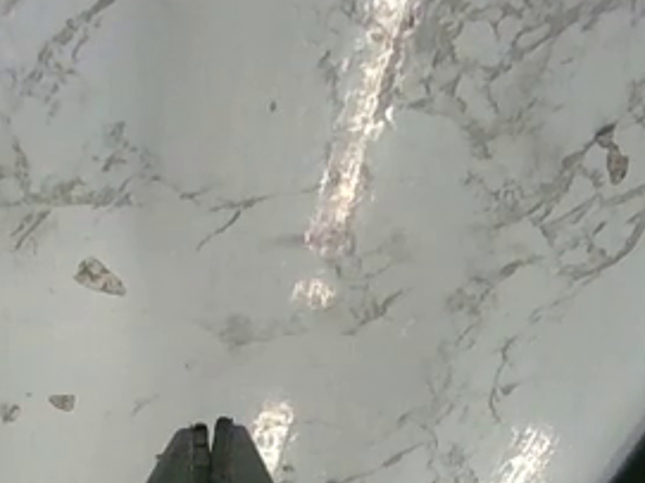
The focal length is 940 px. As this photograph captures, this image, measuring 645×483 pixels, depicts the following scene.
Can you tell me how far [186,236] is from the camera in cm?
18.1

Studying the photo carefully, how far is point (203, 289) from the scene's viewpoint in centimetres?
18.8

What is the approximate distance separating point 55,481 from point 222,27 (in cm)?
11.4

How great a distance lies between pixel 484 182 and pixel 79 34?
81mm

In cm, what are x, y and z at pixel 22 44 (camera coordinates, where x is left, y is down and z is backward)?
(5.1, -3.3, -15.7)

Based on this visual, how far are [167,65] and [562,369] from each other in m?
0.113

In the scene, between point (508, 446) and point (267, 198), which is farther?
point (508, 446)

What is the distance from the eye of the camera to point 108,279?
0.602 feet

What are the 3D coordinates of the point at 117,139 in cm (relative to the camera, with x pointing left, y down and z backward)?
(3.7, -1.8, -16.9)

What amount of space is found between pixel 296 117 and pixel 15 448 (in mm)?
99

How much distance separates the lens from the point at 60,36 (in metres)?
0.157

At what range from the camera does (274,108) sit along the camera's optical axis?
0.171 metres

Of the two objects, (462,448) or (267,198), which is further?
(462,448)

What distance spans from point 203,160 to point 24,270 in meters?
0.042

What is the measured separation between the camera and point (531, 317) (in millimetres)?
206

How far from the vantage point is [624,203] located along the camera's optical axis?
19.4 cm

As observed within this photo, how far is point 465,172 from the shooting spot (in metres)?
0.184

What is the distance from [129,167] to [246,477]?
76 mm

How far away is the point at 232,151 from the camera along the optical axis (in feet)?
0.570

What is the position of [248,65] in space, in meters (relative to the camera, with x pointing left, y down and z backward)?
(0.013, -0.030, -0.166)
